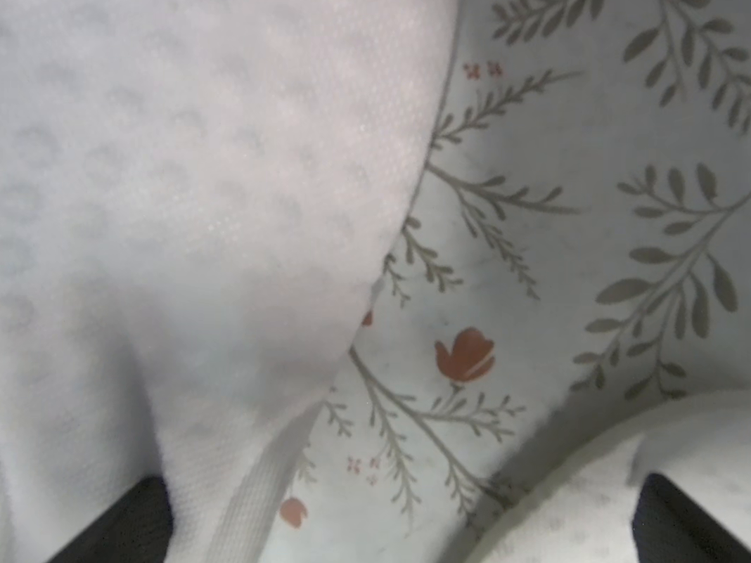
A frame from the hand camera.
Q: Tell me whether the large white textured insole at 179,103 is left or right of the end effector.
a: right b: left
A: b: left
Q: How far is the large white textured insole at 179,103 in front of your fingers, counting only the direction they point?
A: 0.012 m
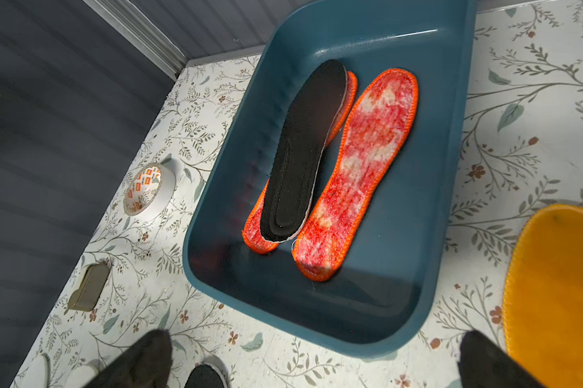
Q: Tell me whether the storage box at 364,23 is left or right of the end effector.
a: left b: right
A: b: right
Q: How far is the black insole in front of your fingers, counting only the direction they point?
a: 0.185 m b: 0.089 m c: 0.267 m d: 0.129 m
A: c: 0.267 m
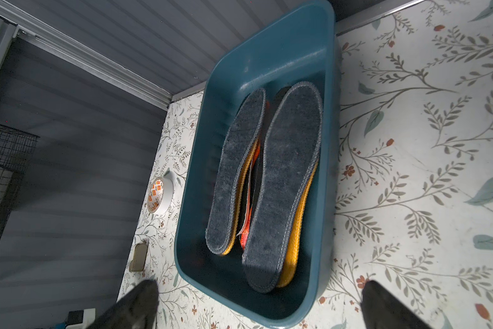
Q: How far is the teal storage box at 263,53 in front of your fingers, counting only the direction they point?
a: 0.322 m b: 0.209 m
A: a: 0.322 m
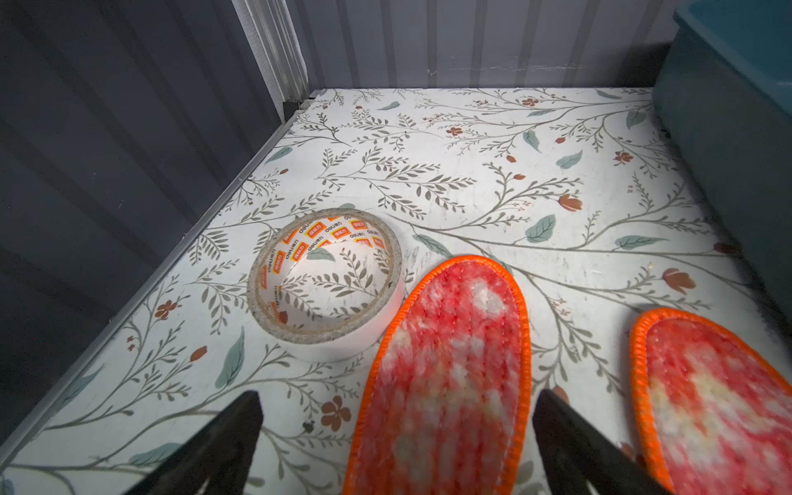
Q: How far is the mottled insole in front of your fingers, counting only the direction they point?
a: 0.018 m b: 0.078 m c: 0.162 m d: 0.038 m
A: d: 0.038 m
